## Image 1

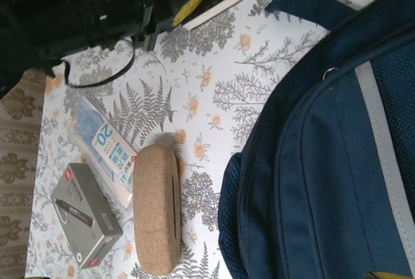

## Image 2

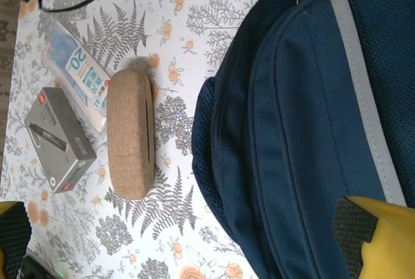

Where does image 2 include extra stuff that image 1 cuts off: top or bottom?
Bottom.
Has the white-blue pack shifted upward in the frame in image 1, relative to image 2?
No.
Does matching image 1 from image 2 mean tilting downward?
No.
